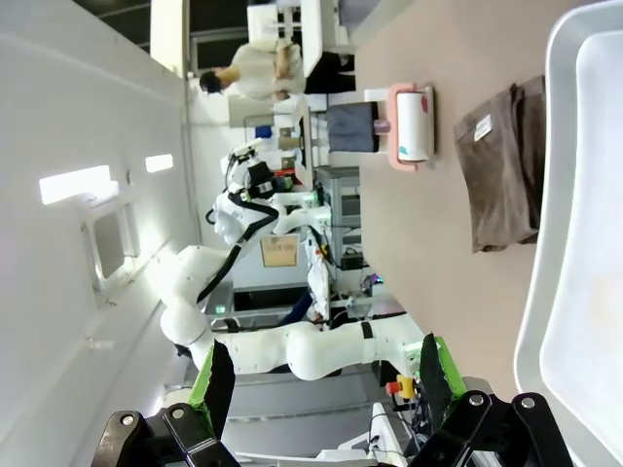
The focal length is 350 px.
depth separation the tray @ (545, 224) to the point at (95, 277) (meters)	2.22
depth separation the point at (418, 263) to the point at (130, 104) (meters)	2.66
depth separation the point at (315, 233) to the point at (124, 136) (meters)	0.51
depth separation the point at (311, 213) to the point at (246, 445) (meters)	0.85
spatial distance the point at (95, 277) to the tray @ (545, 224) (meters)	2.96
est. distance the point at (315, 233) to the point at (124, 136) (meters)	2.23
